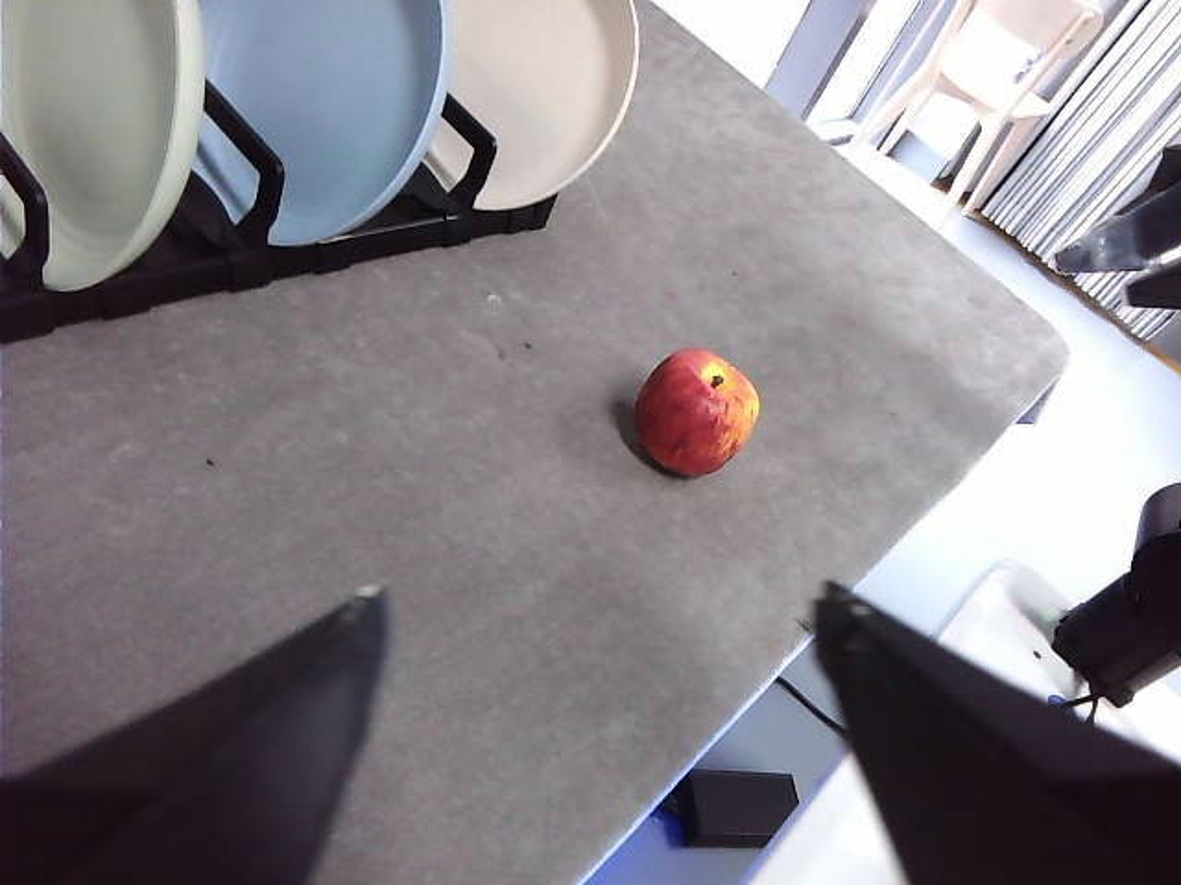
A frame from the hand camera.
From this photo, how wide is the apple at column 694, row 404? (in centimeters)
6.9cm
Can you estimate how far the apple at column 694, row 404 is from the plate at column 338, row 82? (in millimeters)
283mm
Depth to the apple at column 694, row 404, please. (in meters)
0.486m
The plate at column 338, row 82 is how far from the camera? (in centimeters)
49.5cm
